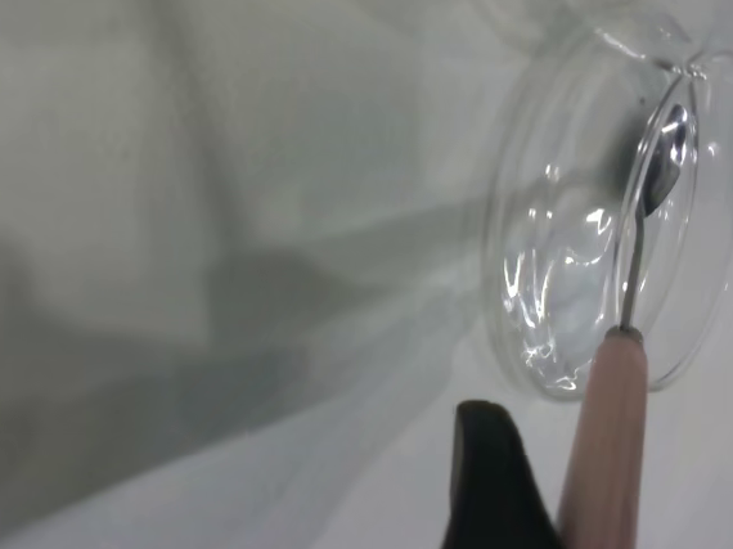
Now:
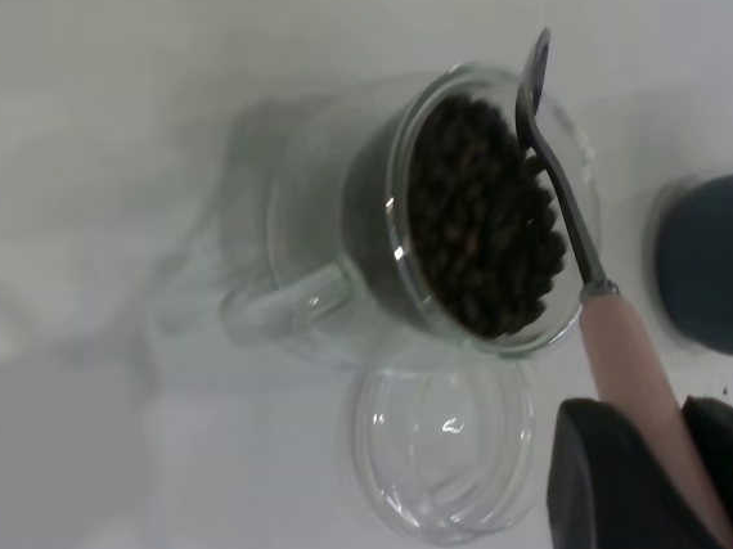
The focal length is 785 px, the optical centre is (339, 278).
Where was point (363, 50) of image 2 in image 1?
out of view
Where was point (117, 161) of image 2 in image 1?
out of view
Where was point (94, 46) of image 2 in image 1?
out of view
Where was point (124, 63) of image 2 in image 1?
out of view
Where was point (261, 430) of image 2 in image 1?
[370, 105]
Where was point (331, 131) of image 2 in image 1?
out of view
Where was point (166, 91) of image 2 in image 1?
out of view
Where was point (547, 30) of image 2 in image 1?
out of view
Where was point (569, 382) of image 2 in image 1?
[692, 206]
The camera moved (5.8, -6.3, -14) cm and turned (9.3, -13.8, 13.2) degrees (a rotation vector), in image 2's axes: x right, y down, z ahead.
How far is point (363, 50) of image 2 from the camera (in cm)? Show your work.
Match in image 1: out of view, so can't triangulate
Depth by eye ≈ 30.1 cm
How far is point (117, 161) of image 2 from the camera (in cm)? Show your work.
Match in image 1: out of view, so can't triangulate
Depth by eye ≈ 24.4 cm
